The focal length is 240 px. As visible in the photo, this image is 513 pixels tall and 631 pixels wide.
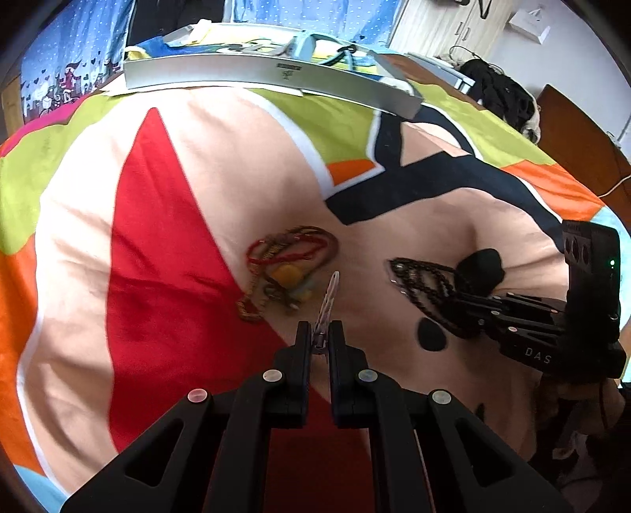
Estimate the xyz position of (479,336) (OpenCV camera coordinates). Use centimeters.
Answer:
(13.8, 5.9, 16.7)

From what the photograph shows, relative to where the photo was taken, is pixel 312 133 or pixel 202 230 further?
pixel 312 133

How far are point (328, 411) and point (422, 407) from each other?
64mm

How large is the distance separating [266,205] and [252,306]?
0.277 feet

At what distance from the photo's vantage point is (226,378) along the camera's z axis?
12.0 centimetres

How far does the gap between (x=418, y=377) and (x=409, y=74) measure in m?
0.525

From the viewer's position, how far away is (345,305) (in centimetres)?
16.4

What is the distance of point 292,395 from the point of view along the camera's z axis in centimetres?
7.1

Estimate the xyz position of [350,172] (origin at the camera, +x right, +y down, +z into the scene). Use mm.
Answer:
(31, -87, 211)

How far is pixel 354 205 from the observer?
21.6 centimetres

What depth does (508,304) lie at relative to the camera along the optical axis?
15.7 centimetres

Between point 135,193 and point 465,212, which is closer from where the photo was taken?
point 135,193

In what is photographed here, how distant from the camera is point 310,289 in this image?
17.1cm

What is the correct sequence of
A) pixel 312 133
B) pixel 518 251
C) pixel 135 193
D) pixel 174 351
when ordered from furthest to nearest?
pixel 518 251
pixel 312 133
pixel 135 193
pixel 174 351

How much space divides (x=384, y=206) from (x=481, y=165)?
0.702 feet

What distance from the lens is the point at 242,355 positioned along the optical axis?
132mm

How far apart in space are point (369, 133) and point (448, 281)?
173 millimetres

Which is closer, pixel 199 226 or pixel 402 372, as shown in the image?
pixel 402 372

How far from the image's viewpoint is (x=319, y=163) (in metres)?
0.201

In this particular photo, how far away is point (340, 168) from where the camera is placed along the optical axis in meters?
0.207

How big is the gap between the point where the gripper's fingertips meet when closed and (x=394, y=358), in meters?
0.053

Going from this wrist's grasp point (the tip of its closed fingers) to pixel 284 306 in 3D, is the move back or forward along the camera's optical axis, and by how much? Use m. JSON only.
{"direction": "forward", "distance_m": 0.032}

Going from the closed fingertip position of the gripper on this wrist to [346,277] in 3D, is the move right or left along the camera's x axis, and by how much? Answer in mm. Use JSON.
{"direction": "right", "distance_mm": 22}

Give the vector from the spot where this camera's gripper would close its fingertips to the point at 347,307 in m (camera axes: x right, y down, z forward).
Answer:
(0.021, -0.006, 0.032)

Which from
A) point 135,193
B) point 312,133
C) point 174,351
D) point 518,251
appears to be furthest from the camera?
point 518,251

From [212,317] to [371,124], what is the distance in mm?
235

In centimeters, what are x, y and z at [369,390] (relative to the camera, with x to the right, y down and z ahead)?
(1.7, 4.0, 7.0)
